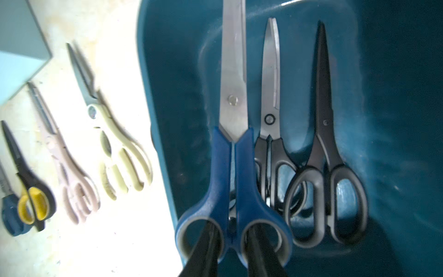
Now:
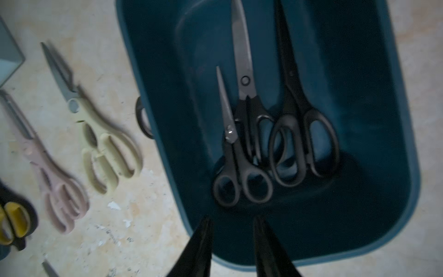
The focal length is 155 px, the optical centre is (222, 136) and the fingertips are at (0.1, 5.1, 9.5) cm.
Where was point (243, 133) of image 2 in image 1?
[259, 174]
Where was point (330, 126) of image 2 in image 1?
[360, 187]
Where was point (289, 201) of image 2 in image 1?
[297, 254]
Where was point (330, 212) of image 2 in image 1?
out of view
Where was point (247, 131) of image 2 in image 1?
[264, 172]
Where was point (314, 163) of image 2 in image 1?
[334, 226]
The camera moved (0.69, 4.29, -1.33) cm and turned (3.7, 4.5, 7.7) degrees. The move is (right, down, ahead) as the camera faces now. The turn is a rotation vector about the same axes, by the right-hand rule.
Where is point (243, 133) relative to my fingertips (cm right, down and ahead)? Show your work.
Match in image 1: (259, 174)
Lens distortion: small
Corrected for the turn = (259, 174) rotated by (-3.7, -4.5, -7.7) degrees = (252, 179)
Shift in y = 179 − 133 = 46 px
Pixels from centre = 179 − 136 = 43 px
Depth = (focal length × move down − pixels from centre × move ahead) ÷ shift = (155 × 4.29 − 43 × (-1.33)) ÷ 46 = (664.95 − (-57.19)) ÷ 46 = 722.14 ÷ 46 = 15.7 cm
Right of the camera = (x − centre x) × depth ÷ focal length = (243 − 222) × 15.7 ÷ 155 = 2.1 cm
Down from the camera = (y − centre y) × depth ÷ focal length = (133 − 136) × 15.7 ÷ 155 = -0.3 cm
Offset = (right, down, depth) − fingertips = (2.1, -0.3, 15.7) − (0.1, 5.1, 9.5) = (2.0, -5.4, 6.2) cm
If I closed now, would that point be between the fingertips? no
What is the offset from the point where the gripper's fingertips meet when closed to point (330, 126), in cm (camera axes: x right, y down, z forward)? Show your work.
Match in image 1: (360, 187)
Lens distortion: small
Corrected for the turn = (360, 187) rotated by (-3.7, -4.5, -7.7) degrees = (348, 177)
Shift in y = 177 − 126 = 51 px
Pixels from centre = 177 − 136 = 41 px
Depth = (focal length × move down − pixels from centre × move ahead) ÷ shift = (155 × 4.29 − 41 × (-1.33)) ÷ 51 = (664.95 − (-54.53)) ÷ 51 = 719.48 ÷ 51 = 14.1 cm
Right of the camera = (x − centre x) × depth ÷ focal length = (330 − 222) × 14.1 ÷ 155 = 9.8 cm
Down from the camera = (y − centre y) × depth ÷ focal length = (126 − 136) × 14.1 ÷ 155 = -0.9 cm
Offset = (right, down, depth) − fingertips = (9.8, -0.9, 14.1) − (0.1, 5.1, 9.5) = (9.7, -6.0, 4.6) cm
If I closed now, would that point be between the fingertips? no
